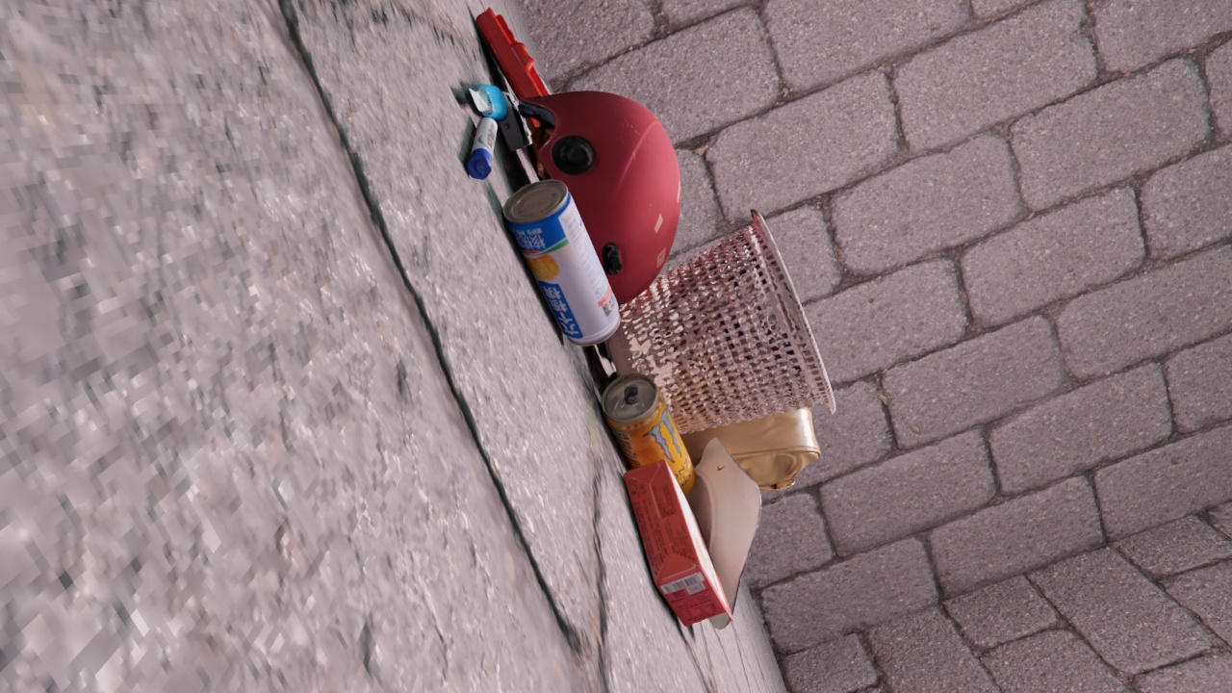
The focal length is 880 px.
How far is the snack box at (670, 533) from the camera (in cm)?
79.5
